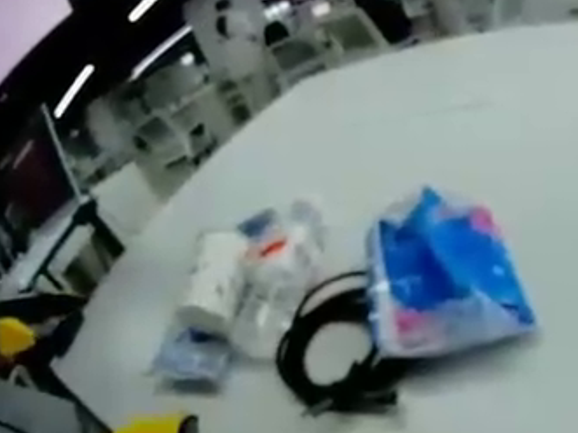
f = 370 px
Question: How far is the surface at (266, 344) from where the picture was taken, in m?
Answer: Approx. 0.303m

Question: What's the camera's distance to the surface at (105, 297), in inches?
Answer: Approx. 25.1in

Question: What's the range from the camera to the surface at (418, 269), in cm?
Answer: Approx. 25.2cm

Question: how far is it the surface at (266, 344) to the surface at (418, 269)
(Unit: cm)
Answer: Approx. 14.4cm

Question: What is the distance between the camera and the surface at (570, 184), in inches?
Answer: Approx. 10.5in

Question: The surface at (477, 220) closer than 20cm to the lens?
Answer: No

